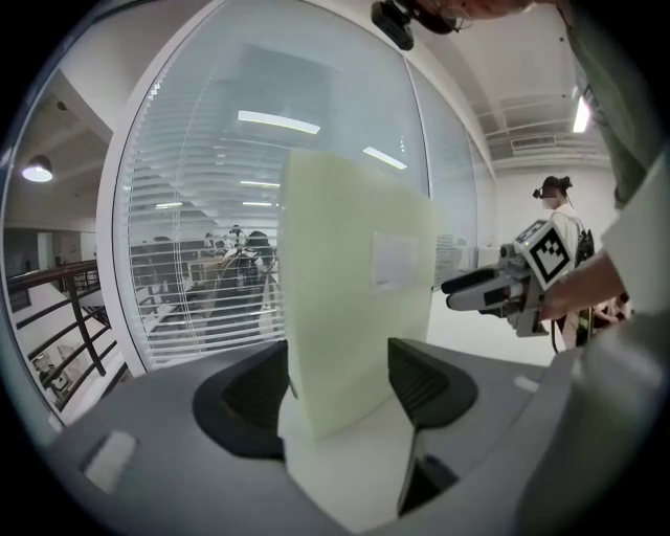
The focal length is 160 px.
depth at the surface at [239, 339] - 337 mm
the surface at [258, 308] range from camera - 366 mm
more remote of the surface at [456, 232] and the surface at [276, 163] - The surface at [456, 232]
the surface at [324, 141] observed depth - 387 mm
